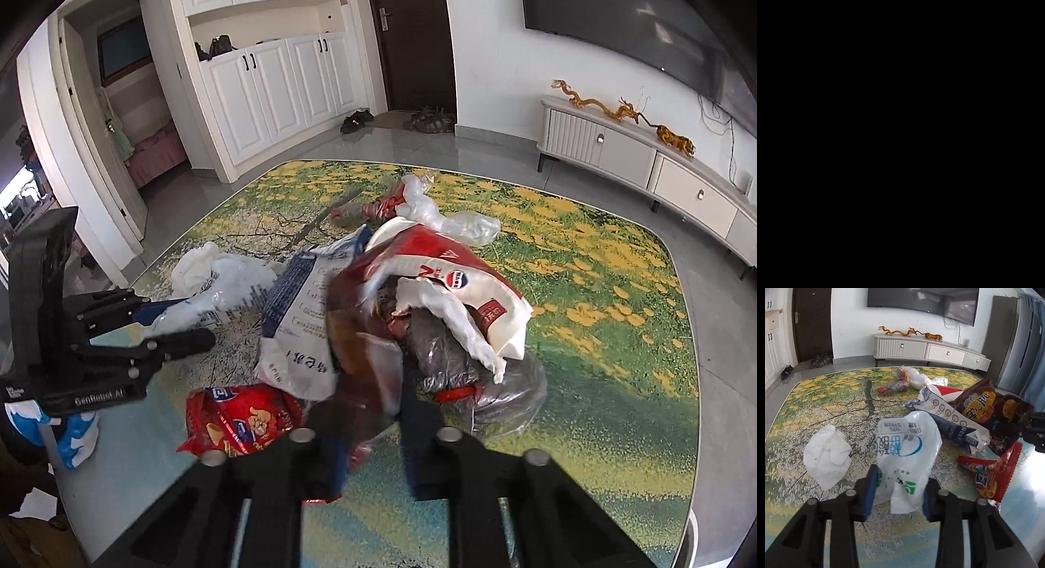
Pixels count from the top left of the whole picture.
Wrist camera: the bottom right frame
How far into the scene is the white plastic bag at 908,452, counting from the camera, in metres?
0.11 m

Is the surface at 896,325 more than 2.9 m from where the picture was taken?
no

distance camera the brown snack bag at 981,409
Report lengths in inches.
6 in

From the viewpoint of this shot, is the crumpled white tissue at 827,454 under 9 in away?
yes

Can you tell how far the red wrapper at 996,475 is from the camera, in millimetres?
100 mm

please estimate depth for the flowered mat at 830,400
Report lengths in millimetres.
222 mm

